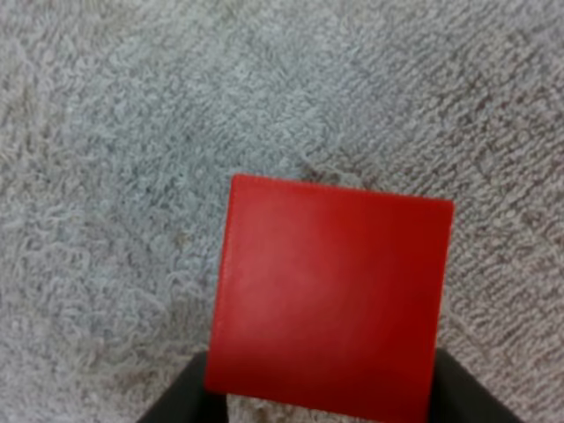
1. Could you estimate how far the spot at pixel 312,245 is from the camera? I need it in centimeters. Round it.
That's 9 centimeters.
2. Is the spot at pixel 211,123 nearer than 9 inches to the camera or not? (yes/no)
Yes.
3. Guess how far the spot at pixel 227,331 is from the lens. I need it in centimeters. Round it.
Depth: 9 centimeters.
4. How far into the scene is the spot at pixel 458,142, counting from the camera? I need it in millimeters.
About 132 millimeters from the camera.
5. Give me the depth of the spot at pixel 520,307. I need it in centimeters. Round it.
The depth is 13 centimeters.
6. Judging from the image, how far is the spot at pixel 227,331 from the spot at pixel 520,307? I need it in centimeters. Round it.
roughly 8 centimeters
